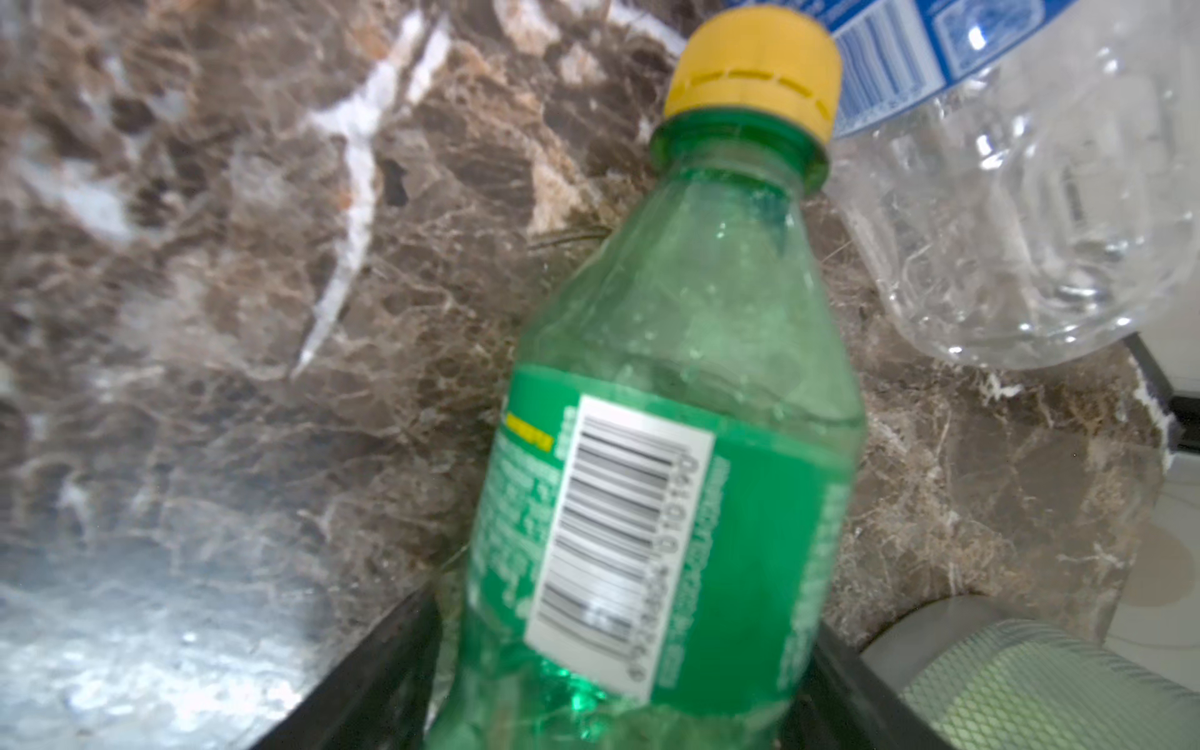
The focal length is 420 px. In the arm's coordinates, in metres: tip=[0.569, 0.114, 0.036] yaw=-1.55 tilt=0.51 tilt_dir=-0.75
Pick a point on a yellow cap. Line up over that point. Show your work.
Yellow cap: at (760, 58)
Going straight down, the gripper lands at: (569, 566)
Offset right in the image ≈ 0.018 m
Offset up in the image ≈ 0.099 m
Image right, in the arm's axes = (cos(yaw), sin(yaw)) = (cos(-1.55), sin(-1.55)) = (0.021, -1.000)
Image up, in the arm's axes = (-sin(yaw), cos(yaw)) = (1.000, 0.021)
Move = offset right × image right + offset up × image up = 0.018 × (0.021, -1.000) + 0.099 × (1.000, 0.021) = (0.099, -0.016) m
Goal = tip + move = (0.569, 0.114) + (0.099, -0.016) = (0.668, 0.098) m
Length of the move = √(0.099² + (-0.016)²) = 0.100 m
Lined up before moving (within 0.02 m)? 0.100 ≥ 0.02, so no
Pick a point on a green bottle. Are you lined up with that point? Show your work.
Green bottle: at (681, 532)
Going straight down, the gripper lands at: (569, 566)
Offset right in the image ≈ -0.002 m
Offset up in the image ≈ 0.034 m
Image right, in the arm's axes = (cos(yaw), sin(yaw)) = (cos(-1.55), sin(-1.55)) = (0.021, -1.000)
Image up, in the arm's axes = (-sin(yaw), cos(yaw)) = (1.000, 0.021)
Move = offset right × image right + offset up × image up = -0.002 × (0.021, -1.000) + 0.034 × (1.000, 0.021) = (0.034, 0.003) m
Goal = tip + move = (0.569, 0.114) + (0.034, 0.003) = (0.603, 0.117) m
Length of the move = √(0.034² + 0.003²) = 0.034 m
Lined up (within 0.02 m)? 0.034 ≥ 0.02, so no
